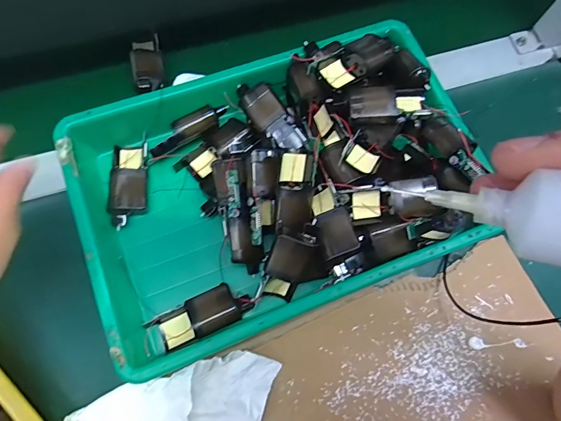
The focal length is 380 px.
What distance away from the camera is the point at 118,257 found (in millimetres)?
361

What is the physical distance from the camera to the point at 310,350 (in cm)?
35.8

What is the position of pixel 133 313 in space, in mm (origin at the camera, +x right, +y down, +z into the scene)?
(-133, 93, 344)

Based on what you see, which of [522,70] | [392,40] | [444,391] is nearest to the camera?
[444,391]

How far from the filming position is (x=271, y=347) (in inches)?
14.06

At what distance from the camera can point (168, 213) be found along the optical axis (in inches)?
15.72

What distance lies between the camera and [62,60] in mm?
1427

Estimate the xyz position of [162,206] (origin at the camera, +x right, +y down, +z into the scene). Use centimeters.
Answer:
(-12.3, -0.4, 39.7)

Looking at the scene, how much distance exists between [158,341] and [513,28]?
0.59 meters

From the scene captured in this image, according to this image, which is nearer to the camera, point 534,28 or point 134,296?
point 134,296

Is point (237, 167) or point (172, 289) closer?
point (237, 167)

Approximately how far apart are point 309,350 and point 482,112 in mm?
428

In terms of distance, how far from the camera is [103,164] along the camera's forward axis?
40.4 cm

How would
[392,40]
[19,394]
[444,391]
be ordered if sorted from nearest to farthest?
[19,394]
[444,391]
[392,40]

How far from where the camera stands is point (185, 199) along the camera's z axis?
40.3cm

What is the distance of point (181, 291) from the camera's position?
15.65 inches

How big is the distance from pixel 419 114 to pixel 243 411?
0.31 m

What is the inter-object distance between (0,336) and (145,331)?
128 mm

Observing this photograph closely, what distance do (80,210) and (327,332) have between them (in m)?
0.25

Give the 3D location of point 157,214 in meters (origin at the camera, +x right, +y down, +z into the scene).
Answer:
(-0.128, 0.004, 0.396)

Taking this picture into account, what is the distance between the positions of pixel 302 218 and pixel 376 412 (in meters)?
0.19

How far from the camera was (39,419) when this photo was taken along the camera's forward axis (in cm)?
31.3

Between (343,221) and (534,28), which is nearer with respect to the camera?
(343,221)
